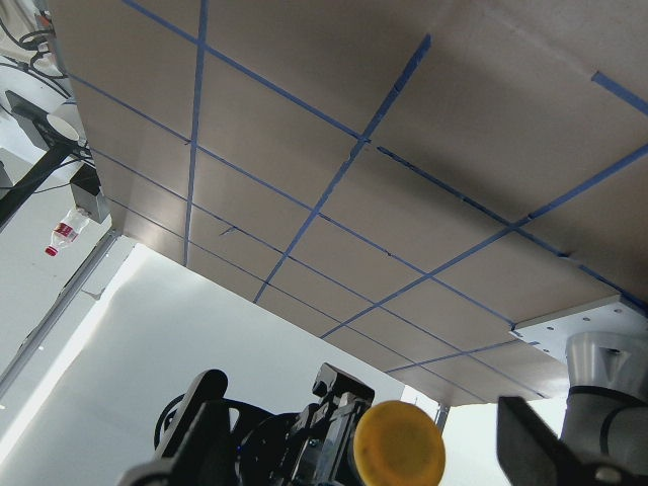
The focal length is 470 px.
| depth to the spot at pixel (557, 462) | 11.0 centimetres |
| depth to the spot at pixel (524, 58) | 43.9 centimetres |
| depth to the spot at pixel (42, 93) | 103.8 centimetres |
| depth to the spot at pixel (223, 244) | 116.6 centimetres |
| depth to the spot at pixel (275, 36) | 54.1 centimetres |
